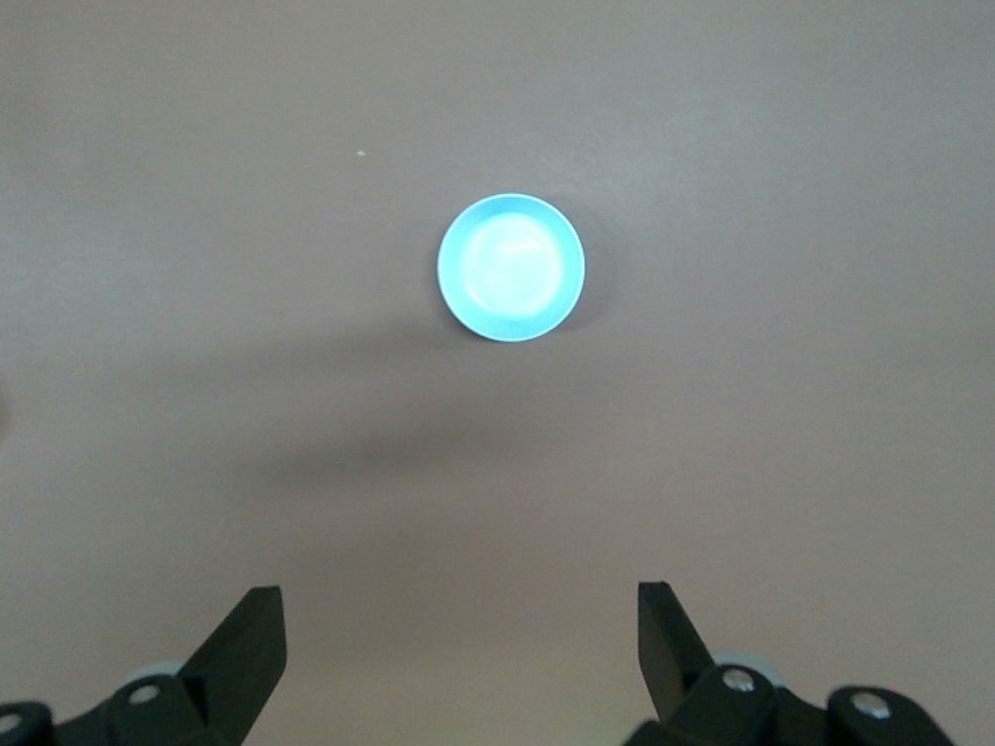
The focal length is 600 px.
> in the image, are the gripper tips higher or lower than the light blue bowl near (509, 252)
Lower.
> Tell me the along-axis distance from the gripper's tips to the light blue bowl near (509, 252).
~37.8 cm.
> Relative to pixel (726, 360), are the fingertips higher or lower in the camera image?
Lower.
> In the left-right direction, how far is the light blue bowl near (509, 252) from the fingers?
2.1 cm right.
